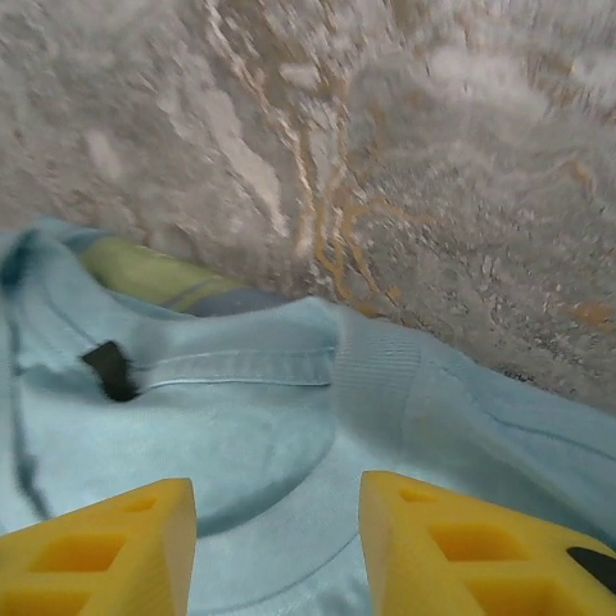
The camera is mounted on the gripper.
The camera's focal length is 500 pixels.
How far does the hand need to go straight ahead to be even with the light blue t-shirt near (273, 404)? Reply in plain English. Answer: Looking down the gripper's axis, the fingertips are behind the light blue t-shirt near (273, 404) by 1.5 inches.
